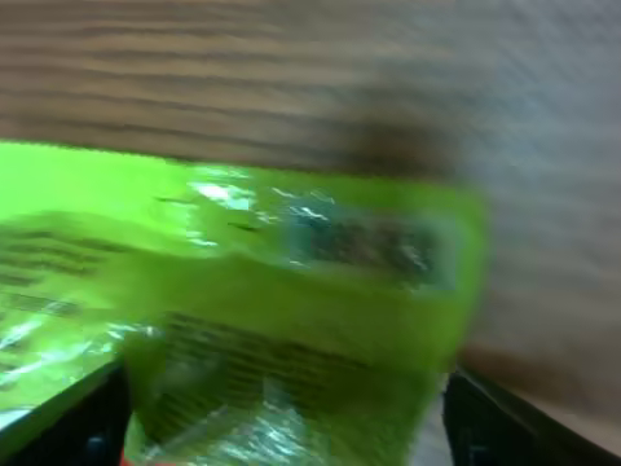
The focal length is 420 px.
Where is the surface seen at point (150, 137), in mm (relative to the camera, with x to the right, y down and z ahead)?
(-48, -28, 122)

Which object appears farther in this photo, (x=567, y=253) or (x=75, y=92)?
(x=75, y=92)

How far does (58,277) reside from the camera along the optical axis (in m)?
0.113

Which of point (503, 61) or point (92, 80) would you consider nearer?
point (503, 61)

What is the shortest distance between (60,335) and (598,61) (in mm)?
149

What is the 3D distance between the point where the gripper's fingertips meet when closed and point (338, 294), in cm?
2.6

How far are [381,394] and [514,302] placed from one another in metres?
0.041

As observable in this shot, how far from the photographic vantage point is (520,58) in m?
0.101

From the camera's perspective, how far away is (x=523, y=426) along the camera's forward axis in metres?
0.067

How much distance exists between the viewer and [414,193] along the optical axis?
4.26 inches

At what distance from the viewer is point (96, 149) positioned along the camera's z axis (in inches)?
4.94

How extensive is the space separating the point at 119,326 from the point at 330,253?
59 millimetres

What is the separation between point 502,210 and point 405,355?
43mm

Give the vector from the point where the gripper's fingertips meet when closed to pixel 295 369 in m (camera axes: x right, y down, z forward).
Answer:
(0.002, 0.001, 0.014)

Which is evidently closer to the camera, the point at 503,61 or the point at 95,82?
the point at 503,61

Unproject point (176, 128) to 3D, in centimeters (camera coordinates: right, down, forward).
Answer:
(-3.9, -3.0, 12.0)

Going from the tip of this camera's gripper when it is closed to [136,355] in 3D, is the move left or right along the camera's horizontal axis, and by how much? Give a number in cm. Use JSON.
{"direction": "left", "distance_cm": 4.0}

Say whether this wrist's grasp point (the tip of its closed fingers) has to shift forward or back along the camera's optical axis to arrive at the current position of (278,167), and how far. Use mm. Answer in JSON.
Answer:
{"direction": "forward", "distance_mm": 20}

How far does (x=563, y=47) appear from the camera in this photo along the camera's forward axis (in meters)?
0.099

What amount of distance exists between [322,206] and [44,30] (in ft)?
0.345

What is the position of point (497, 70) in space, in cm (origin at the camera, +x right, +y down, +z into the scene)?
(4.5, -3.9, 10.2)

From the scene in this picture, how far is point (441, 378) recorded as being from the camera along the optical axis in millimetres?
110

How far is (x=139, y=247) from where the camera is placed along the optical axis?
113 millimetres

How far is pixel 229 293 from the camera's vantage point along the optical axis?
0.358 ft
